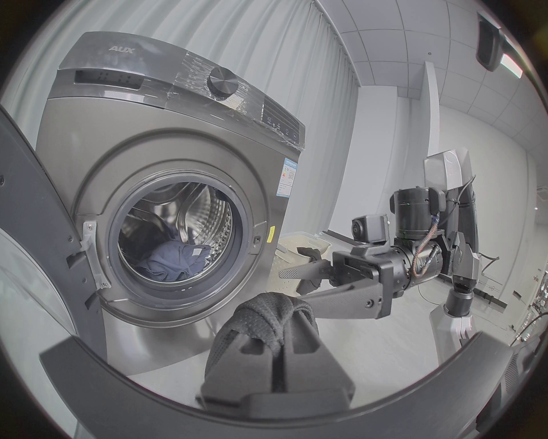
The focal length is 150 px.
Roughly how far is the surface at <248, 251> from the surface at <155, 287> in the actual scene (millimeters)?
276 mm
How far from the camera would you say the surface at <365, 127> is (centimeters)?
203.1 cm
